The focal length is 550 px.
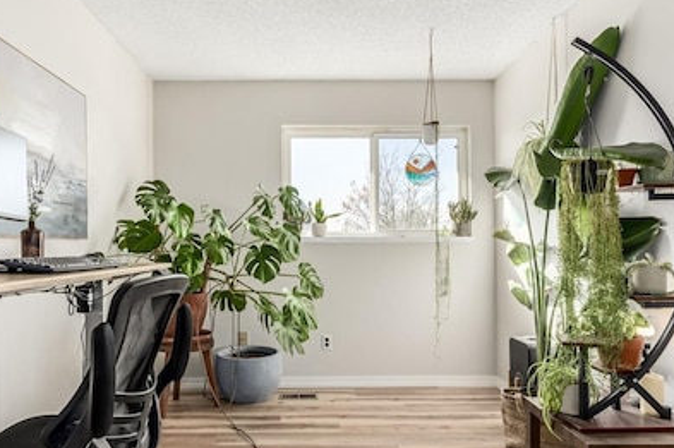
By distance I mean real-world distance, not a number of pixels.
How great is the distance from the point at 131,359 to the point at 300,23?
2365 millimetres

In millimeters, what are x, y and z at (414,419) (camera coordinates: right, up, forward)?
(471, -1208, 3354)

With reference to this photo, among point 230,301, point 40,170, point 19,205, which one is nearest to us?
point 19,205

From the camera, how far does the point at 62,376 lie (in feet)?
8.40

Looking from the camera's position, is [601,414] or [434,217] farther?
[434,217]

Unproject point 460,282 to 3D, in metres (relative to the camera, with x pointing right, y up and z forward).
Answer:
(0.93, -0.45, 4.21)

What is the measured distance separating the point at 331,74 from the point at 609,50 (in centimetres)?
200

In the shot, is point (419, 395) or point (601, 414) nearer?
point (601, 414)

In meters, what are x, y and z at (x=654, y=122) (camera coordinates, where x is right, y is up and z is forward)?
(1.29, 0.41, 2.36)

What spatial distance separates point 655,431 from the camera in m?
1.92

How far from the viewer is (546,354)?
8.96 ft

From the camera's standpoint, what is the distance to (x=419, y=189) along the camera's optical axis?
4299 millimetres

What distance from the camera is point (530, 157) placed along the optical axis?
2.66 m

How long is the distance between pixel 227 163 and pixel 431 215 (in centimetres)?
161

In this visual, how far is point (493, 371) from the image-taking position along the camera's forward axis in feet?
13.8

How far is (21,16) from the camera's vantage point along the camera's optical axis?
7.47ft

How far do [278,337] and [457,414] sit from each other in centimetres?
123

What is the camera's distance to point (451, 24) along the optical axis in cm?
328

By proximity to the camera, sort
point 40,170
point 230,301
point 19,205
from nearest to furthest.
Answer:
point 19,205 → point 40,170 → point 230,301

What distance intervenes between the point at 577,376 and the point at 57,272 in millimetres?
1802

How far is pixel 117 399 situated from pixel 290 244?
220 centimetres

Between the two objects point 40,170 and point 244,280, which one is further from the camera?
point 244,280

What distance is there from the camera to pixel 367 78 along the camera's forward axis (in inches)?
165
